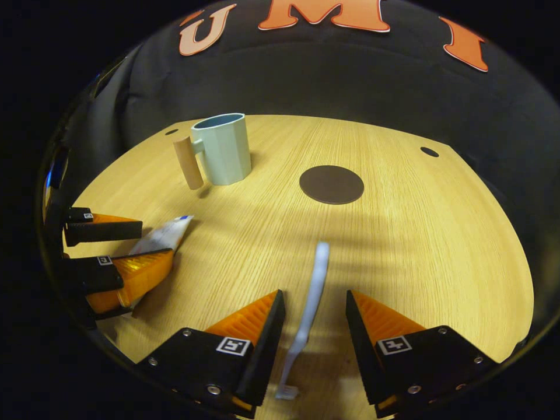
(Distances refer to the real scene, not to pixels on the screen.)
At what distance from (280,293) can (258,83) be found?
25.49 inches

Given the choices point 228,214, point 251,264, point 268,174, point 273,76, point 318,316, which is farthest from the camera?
point 273,76

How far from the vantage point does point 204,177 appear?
0.286 metres

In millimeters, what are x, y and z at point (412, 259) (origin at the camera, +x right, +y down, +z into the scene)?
(138, 60, 154)

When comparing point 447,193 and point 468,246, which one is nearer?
point 468,246

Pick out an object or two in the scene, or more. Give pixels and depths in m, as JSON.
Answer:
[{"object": "white toothbrush", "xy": [311, 303], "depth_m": 0.134}]

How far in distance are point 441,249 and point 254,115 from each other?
65.3 cm

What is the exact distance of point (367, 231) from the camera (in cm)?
18.8

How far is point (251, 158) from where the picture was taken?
31.9cm

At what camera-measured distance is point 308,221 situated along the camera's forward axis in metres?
0.206

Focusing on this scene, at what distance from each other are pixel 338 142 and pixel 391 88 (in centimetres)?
28.1

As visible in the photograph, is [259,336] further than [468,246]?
No

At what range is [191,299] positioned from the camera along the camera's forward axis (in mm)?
146

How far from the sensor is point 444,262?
0.467ft

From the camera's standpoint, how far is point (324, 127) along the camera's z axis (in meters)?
0.433

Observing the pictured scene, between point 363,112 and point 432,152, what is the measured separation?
0.798 ft

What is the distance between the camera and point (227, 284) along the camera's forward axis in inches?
6.19

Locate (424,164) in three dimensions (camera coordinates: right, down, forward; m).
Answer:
(0.301, -0.115, 0.296)
